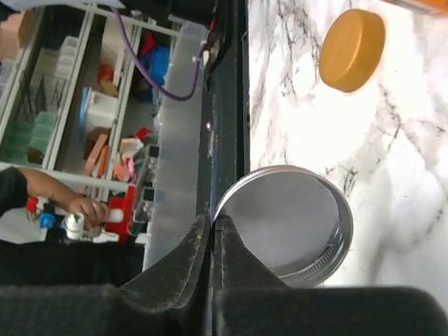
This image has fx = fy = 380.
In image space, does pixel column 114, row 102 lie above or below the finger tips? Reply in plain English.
Pixel column 114, row 102 appears above the finger tips in the picture.

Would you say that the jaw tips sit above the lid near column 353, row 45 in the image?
No.

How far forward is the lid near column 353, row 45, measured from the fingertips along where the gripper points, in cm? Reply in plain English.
Measured along the approach axis, the fingertips are short of the lid near column 353, row 45 by 8.3 cm.

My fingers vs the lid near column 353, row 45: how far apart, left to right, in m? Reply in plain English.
Seen from the wrist camera, the lid near column 353, row 45 is offset from the fingertips by 0.067 m to the right.

